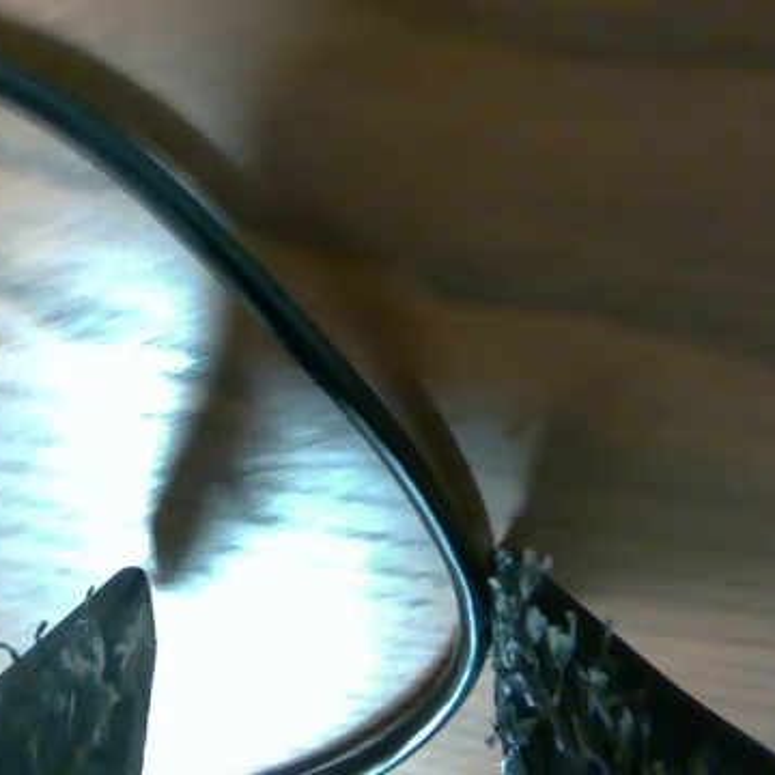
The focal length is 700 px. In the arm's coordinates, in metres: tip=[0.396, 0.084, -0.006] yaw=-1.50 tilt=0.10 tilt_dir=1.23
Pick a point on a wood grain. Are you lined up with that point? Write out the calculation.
Wood grain: pixel (621, 216)
Where the gripper would land: (309, 607)
Gap right in the picture: about 0.032 m
Gap up in the picture: about 0.057 m
Picture right, in the arm's axes = (cos(yaw), sin(yaw)) = (cos(-1.50), sin(-1.50)) = (0.071, -0.997)
Picture up, in the arm's axes = (-sin(yaw), cos(yaw)) = (0.997, 0.071)
Move = gap right * picture right + gap up * picture up = 0.032 * (0.071, -0.997) + 0.057 * (0.997, 0.071) = (0.059, -0.028) m
New position = tip + move = (0.396, 0.084) + (0.059, -0.028) = (0.455, 0.056) m
Length of the move = sqrt(0.059^2 + (-0.028)^2) = 0.065 m
Lined up (within 0.02 m)? 0.065 >= 0.02, so no
